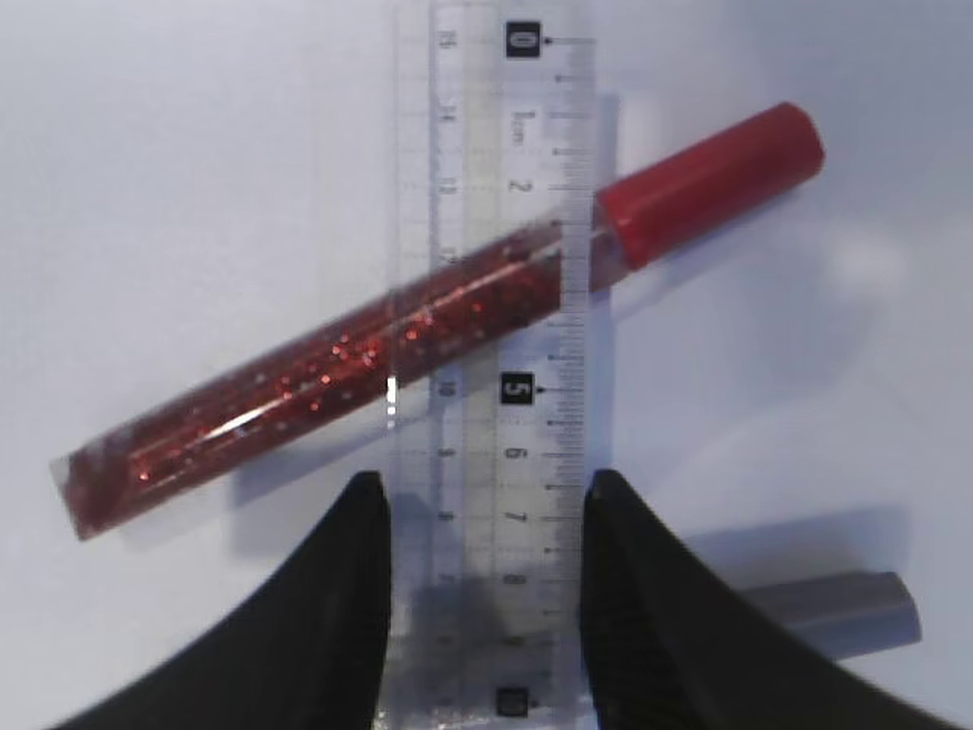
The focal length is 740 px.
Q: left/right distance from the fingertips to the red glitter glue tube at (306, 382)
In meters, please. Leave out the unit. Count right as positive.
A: -0.028
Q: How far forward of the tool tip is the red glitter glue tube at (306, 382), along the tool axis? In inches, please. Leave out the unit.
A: 0.3
